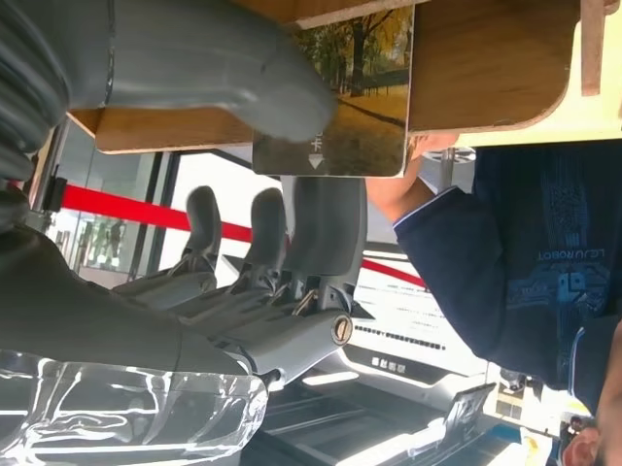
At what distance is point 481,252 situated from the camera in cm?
53.7

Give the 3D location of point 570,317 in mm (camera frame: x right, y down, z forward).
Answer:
(329, 108, 523)

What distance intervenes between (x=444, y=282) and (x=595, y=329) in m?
0.188

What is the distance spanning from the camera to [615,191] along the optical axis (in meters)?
0.543

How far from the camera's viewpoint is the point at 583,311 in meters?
0.521

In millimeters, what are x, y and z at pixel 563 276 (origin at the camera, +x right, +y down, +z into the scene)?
(323, 56, 530)

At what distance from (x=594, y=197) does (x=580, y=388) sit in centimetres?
24.8

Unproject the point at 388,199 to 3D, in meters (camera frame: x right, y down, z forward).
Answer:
(0.102, -0.044, 0.554)

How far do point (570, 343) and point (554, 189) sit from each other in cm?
20.2

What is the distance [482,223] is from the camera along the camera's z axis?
541mm

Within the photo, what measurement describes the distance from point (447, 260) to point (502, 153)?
0.692 feet

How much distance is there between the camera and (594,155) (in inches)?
21.96

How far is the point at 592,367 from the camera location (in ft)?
1.685

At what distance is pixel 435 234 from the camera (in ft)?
1.786

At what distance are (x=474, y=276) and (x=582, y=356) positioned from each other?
0.539 ft

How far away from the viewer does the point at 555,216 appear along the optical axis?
0.549m

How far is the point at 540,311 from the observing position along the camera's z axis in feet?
1.736
